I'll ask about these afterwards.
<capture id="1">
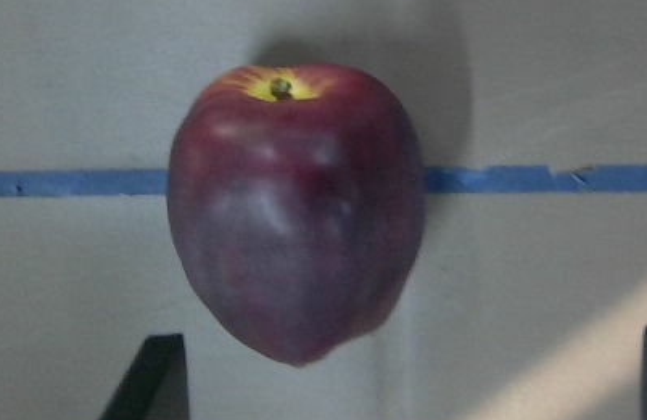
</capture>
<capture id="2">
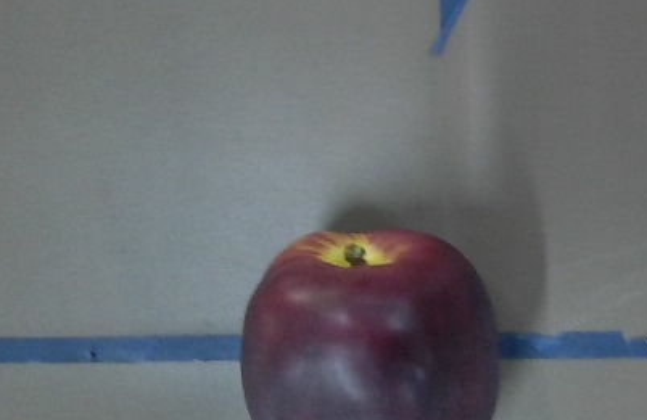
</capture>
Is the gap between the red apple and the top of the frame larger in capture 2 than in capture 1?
Yes
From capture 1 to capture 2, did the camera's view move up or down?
Up
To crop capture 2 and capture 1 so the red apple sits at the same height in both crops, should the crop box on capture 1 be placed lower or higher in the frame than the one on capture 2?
Higher
